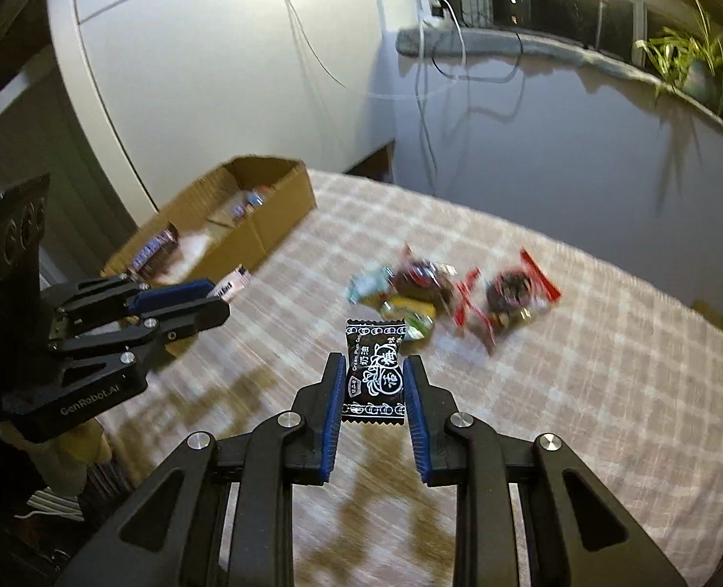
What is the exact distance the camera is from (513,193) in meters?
0.649

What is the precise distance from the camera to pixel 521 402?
7.22 inches

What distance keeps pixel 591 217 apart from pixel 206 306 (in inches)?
29.83

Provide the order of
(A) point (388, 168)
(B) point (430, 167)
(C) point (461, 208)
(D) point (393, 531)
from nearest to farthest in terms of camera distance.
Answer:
(D) point (393, 531), (C) point (461, 208), (B) point (430, 167), (A) point (388, 168)

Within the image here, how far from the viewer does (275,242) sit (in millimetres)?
325

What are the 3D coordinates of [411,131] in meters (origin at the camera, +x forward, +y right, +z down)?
(0.715, 0.134, -0.438)

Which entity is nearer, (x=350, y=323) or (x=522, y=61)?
(x=350, y=323)

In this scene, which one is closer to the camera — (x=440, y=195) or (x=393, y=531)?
(x=393, y=531)

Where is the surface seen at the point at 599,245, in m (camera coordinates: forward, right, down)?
(0.559, 0.588, -0.118)

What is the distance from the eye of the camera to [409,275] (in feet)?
0.758

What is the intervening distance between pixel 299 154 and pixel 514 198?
0.527 metres

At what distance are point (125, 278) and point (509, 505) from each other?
0.228 m

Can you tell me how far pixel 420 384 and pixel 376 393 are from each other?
0.026m

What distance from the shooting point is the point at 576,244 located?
60.9 centimetres

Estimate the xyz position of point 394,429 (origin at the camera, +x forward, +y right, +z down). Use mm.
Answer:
(189, 22, 94)

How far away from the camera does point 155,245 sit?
0.865ft

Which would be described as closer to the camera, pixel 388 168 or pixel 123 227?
pixel 123 227

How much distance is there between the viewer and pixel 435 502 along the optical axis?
0.497 feet

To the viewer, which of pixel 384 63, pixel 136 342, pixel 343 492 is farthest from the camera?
pixel 384 63

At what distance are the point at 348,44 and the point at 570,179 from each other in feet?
1.897

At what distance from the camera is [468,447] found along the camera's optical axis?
6.8cm

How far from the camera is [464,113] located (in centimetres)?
58.3

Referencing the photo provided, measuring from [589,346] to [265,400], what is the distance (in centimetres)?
26.9
